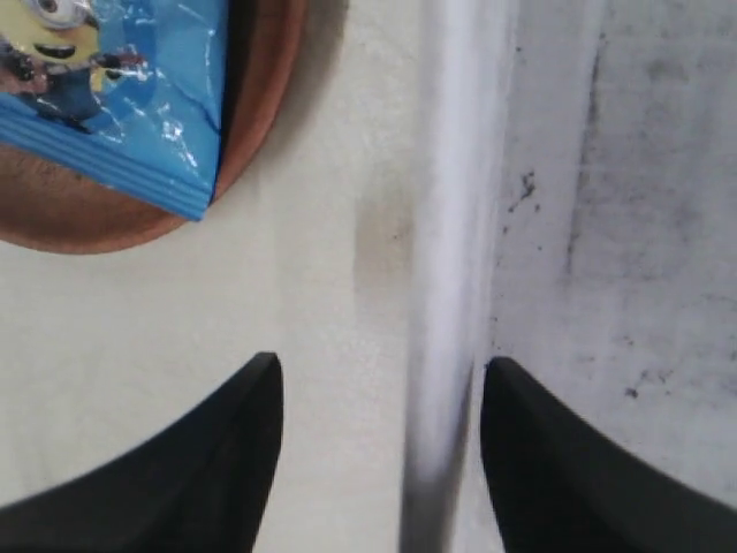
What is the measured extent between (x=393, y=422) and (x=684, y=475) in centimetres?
8.1

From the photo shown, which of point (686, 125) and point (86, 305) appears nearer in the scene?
point (686, 125)

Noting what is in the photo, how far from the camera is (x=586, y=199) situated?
0.140 m

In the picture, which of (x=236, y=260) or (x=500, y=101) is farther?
(x=236, y=260)

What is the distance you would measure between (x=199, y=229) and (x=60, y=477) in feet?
0.396

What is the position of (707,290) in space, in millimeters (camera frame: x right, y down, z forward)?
(83, 9, 140)

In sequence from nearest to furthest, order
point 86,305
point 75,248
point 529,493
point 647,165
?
point 529,493, point 647,165, point 75,248, point 86,305

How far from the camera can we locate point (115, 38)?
0.123m

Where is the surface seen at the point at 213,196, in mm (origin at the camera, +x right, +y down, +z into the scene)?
(-38, -14, 140)

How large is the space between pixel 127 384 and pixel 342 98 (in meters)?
0.121

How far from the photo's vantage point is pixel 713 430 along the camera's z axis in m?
0.151

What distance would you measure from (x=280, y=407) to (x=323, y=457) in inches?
2.94

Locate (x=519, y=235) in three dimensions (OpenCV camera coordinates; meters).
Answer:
(0.039, -0.005, 0.146)

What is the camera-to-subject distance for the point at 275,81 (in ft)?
0.429

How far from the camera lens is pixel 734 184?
13.1 cm

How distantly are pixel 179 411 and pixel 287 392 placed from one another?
0.041 metres

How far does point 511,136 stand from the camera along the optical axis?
5.46 inches

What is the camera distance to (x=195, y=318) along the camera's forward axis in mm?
178

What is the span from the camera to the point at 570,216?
0.464 feet

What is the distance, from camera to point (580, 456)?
0.259 ft

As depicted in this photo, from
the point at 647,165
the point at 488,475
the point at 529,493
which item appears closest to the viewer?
the point at 529,493

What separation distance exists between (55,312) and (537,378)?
0.507 feet

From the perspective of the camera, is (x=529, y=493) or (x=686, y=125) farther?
(x=686, y=125)
